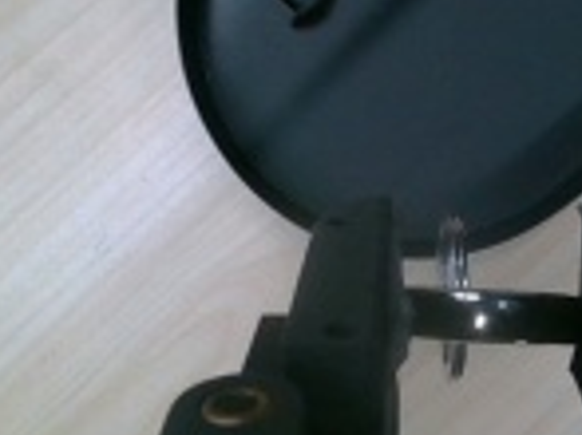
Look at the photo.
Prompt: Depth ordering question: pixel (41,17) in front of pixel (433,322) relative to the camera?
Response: no

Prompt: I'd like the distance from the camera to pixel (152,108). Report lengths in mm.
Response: 309

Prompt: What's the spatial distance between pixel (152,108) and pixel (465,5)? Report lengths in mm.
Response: 114

